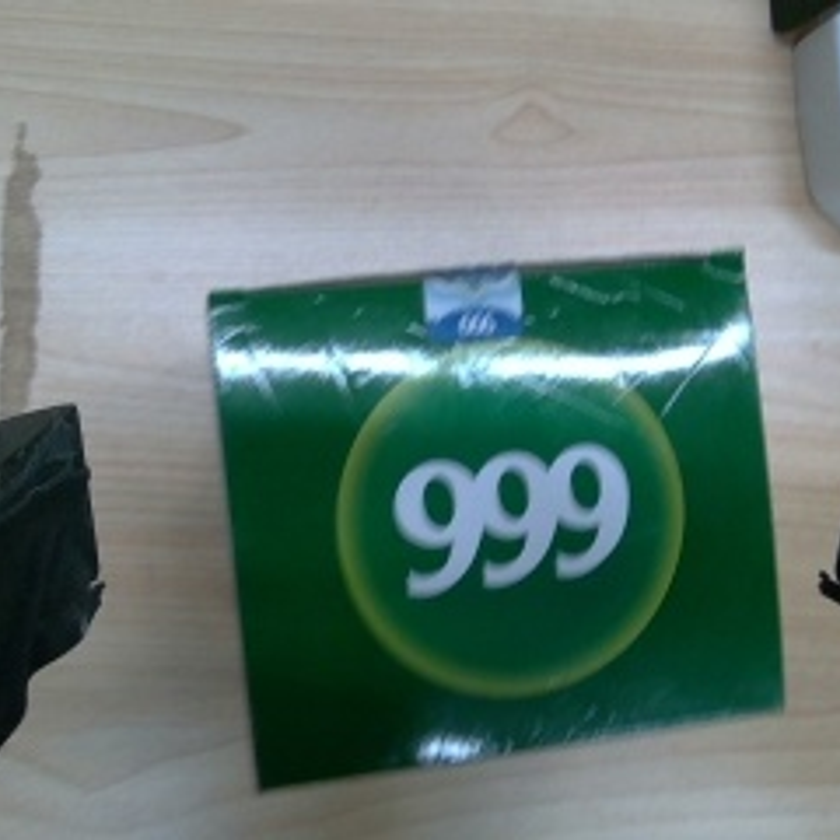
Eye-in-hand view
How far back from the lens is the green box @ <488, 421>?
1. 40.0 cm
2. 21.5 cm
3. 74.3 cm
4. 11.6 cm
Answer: 4
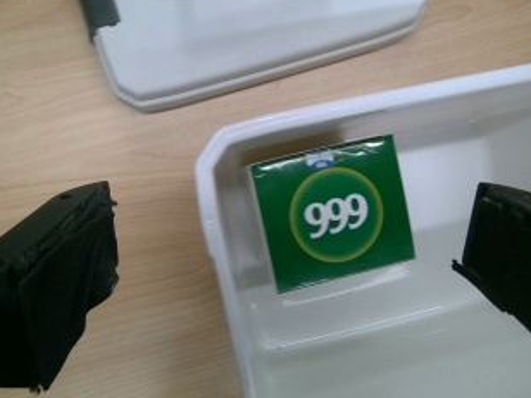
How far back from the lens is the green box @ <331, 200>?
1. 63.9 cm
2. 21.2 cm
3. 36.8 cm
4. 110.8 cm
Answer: 2
